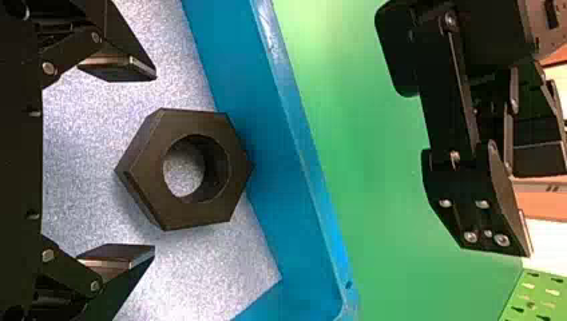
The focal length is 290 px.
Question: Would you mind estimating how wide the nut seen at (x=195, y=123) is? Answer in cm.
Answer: It's about 9.4 cm across.

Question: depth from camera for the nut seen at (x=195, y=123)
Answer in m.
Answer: 0.227 m.

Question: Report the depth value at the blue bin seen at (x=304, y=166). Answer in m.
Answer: Around 0.217 m.

